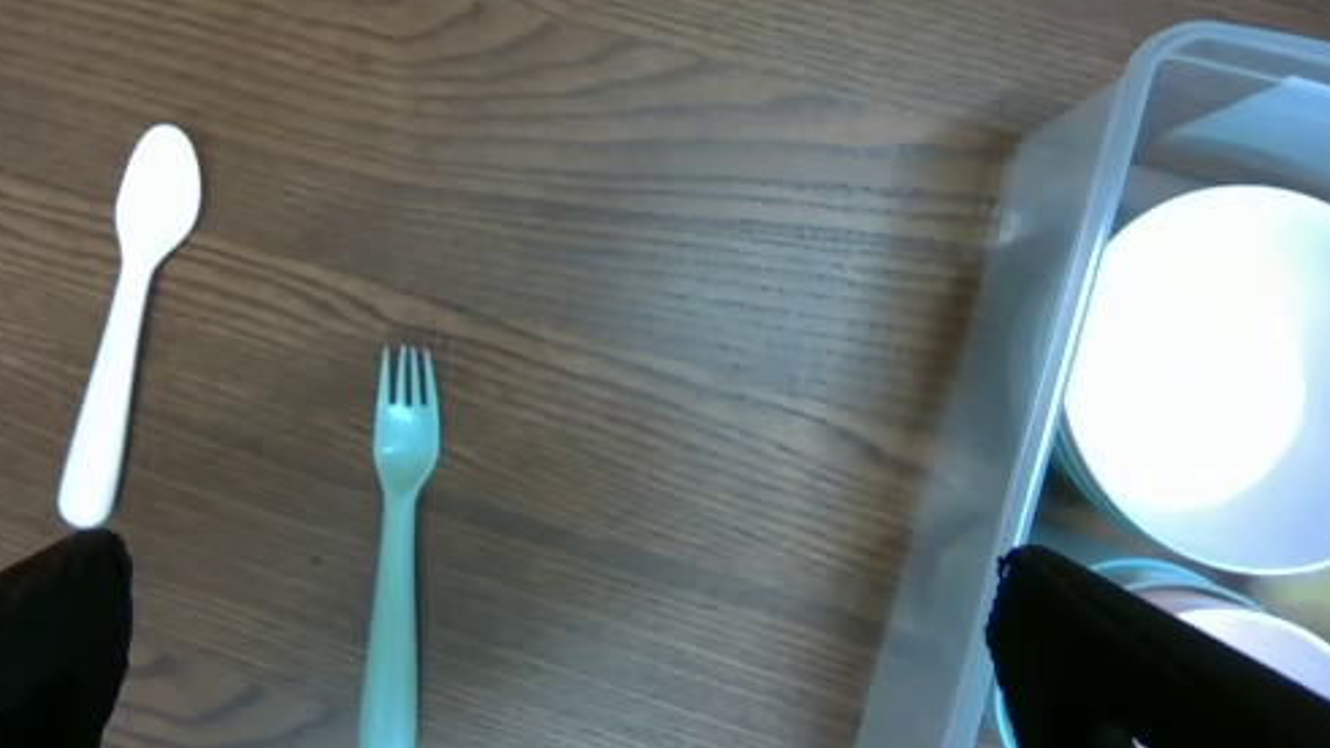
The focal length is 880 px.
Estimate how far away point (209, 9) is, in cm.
36.0
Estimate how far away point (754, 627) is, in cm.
33.4
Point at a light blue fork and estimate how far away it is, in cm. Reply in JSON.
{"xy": [407, 413], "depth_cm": 33.7}
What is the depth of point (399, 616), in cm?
33.2
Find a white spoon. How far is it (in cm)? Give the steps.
Location: (161, 182)
Edge pixels: (66, 518), (179, 130)
Apparent size = √((179 − 66)² + (518 − 130)²) = 404 px
Real size ≈ 15.7 cm
Depth = focal length × real size ÷ apparent size = 880 × 15.7 ÷ 404 = 34.2 cm
